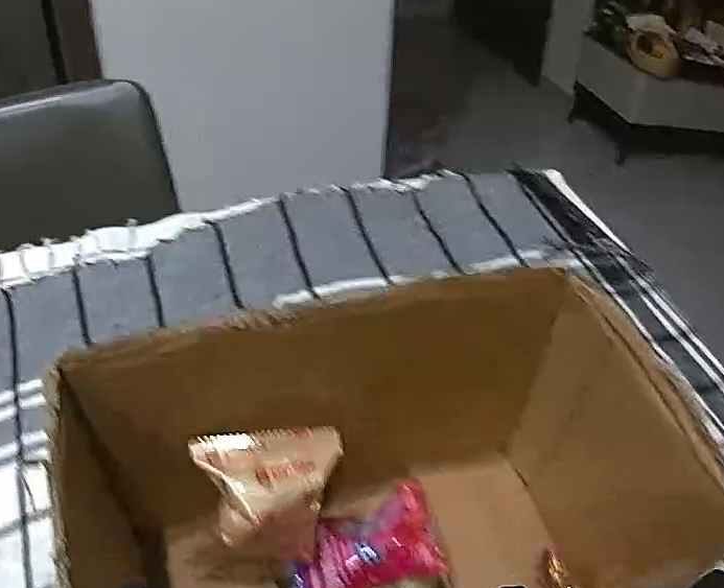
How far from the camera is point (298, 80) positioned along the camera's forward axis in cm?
131.8

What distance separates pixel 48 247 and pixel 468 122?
2030 millimetres

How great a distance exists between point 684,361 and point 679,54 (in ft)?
6.519

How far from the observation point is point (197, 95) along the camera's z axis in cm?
126.8

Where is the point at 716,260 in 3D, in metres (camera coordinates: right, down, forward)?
(1.131, -0.160, 1.851)

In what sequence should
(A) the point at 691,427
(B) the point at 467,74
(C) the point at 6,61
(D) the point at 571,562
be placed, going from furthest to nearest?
(B) the point at 467,74 → (C) the point at 6,61 → (D) the point at 571,562 → (A) the point at 691,427

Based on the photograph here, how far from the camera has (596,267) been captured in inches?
21.14

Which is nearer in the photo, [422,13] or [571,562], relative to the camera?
[571,562]

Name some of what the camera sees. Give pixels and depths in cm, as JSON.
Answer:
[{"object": "pink packet", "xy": [373, 550], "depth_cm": 29.9}, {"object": "open cardboard box", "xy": [634, 394], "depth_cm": 25.5}, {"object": "tan biscuit packet", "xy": [274, 488], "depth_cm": 27.2}]

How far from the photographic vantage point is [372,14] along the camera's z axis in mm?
1263

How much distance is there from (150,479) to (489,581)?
0.611 feet

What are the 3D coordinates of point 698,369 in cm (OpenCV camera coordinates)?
(26.5, 4.7, 45.5)

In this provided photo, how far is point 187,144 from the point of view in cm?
133.3

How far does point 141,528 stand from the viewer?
312mm

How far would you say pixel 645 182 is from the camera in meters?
2.163

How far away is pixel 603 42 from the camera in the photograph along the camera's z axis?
2.166 m

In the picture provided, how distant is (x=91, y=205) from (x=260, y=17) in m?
0.791

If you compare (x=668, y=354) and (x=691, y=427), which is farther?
(x=668, y=354)
